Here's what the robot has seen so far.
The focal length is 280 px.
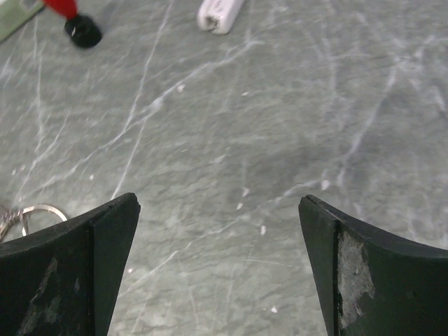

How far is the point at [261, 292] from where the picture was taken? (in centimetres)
23.8 centimetres

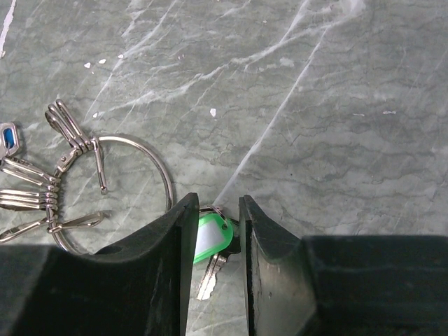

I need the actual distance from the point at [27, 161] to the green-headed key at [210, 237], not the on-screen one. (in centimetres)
13.6 centimetres

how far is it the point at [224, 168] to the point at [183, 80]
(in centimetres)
6.2 centimetres

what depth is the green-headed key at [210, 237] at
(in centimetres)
15.6 centimetres

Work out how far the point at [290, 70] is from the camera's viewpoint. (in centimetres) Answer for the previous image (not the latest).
32.0 centimetres

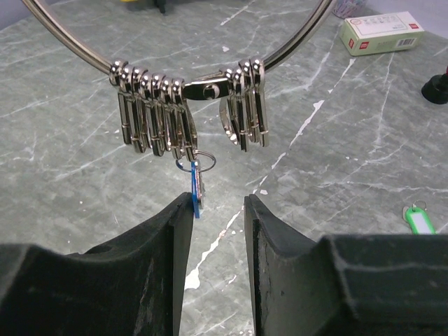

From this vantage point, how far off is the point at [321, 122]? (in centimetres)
37.8 centimetres

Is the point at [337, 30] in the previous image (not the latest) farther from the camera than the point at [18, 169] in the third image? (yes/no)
No

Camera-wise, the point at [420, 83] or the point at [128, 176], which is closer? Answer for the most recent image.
The point at [128, 176]

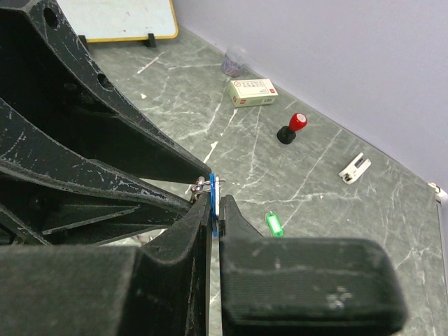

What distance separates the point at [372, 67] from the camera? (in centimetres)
64.1 centimetres

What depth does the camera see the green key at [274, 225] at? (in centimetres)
52.1 centimetres

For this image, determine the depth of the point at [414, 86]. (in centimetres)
63.2 centimetres

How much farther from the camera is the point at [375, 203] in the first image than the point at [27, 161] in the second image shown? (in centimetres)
7.3 centimetres

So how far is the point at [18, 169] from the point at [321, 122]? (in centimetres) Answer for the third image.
39.0 centimetres

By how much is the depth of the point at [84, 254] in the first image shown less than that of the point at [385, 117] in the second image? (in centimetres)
6.4 centimetres

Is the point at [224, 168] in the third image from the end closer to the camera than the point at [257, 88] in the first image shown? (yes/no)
Yes

